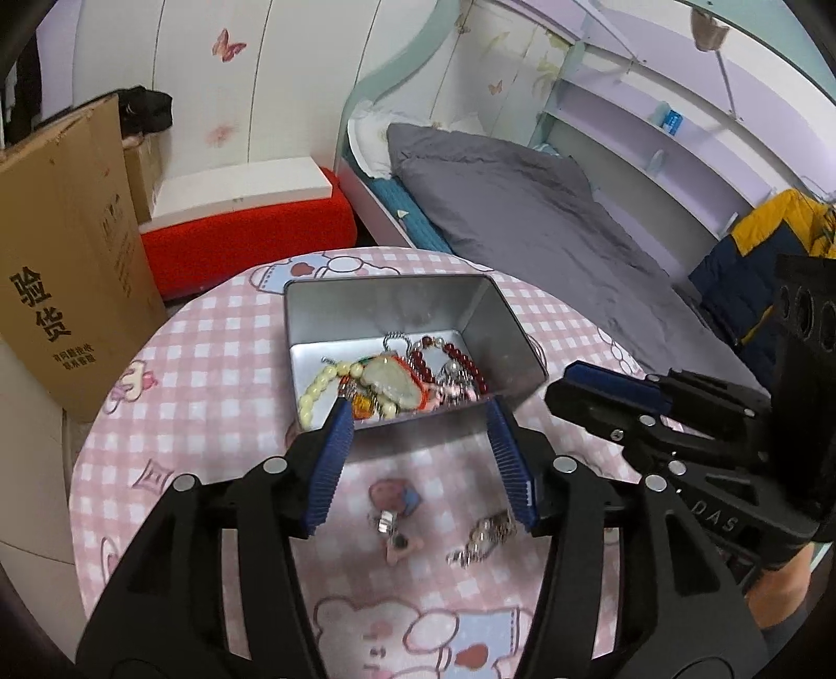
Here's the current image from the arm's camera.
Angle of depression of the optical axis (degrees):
49°
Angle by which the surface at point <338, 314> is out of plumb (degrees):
1°
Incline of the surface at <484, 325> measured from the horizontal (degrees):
89°
